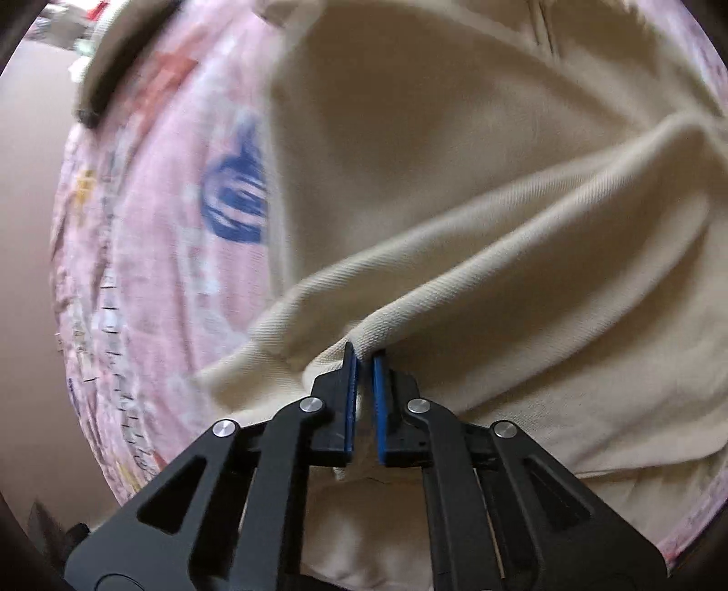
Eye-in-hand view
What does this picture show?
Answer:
A black gripper with blue-lined fingertips is at a rumpled beige cloth lying on a pink patterned fabric.
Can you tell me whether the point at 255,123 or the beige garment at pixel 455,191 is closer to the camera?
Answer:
For the point at 255,123 versus the beige garment at pixel 455,191, closer to the camera is the beige garment at pixel 455,191.
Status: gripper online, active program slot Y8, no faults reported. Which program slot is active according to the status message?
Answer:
Slot Y8
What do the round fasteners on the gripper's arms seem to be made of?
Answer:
Shiny metal
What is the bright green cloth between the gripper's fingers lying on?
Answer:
The cloth is beige, not bright green, and it lies on a pink patterned fabric.
